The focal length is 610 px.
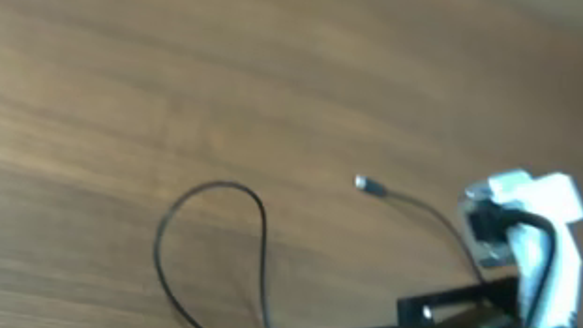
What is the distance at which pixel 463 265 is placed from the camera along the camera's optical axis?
1.851 ft

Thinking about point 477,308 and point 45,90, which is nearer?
point 477,308

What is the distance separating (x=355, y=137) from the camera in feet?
1.875

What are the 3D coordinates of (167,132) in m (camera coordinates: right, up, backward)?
(-0.100, 0.025, -0.480)

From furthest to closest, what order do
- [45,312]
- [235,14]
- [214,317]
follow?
[235,14] > [214,317] > [45,312]

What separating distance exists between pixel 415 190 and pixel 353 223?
0.083 meters

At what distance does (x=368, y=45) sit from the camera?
637mm

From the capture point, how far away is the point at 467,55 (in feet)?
2.317

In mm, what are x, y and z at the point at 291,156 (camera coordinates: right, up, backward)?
(-2, 6, -528)

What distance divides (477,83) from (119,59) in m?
0.393

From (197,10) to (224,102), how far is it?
3.82 inches

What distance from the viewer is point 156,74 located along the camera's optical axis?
1.643ft

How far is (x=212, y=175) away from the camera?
1.583ft

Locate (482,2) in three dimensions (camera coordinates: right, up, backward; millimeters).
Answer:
(222, 190, -764)

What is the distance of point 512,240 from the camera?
28.6 centimetres

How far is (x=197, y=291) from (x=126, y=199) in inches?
3.36

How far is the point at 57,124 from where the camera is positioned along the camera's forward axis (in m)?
0.437

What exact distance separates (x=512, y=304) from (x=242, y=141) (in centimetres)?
25.1

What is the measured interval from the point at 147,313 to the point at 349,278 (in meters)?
0.172

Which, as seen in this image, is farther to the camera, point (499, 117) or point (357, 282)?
point (499, 117)

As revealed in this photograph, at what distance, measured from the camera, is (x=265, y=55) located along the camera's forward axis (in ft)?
1.857

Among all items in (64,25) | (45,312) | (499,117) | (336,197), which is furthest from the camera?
(499,117)

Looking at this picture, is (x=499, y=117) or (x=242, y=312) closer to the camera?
(x=242, y=312)
